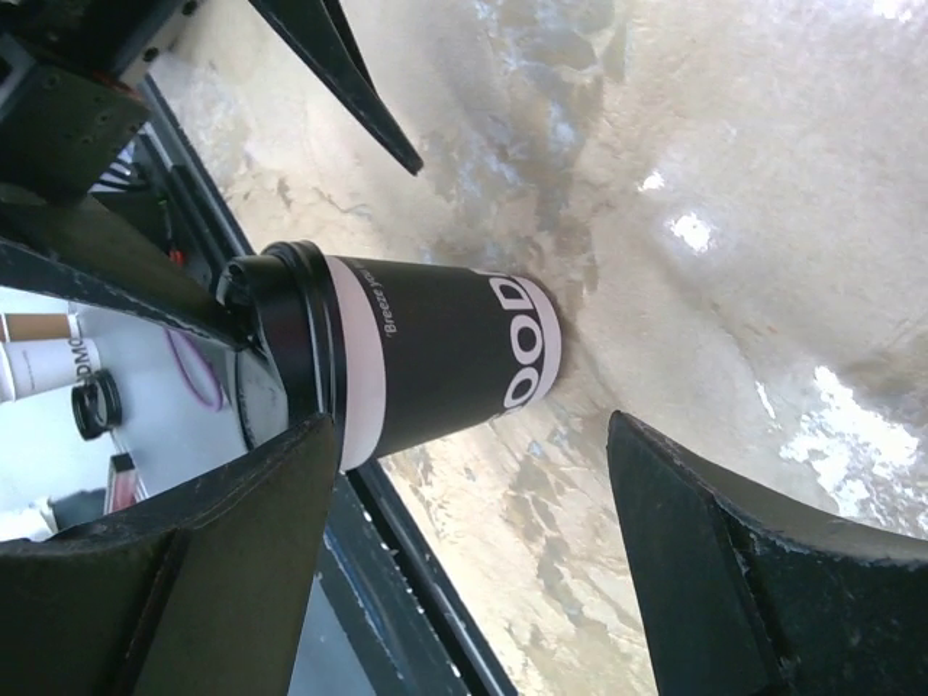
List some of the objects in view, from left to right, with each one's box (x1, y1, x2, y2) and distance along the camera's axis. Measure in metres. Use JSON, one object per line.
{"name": "white paper cup", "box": [0, 338, 100, 402], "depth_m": 0.808}
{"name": "white paper cup", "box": [0, 313, 81, 342], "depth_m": 0.815}
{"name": "black plastic cup lid", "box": [71, 370, 123, 441], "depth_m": 0.858}
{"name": "black plastic cup lid", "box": [216, 242, 347, 448], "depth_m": 0.172}
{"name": "black paper coffee cup", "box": [264, 242, 561, 470], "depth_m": 0.184}

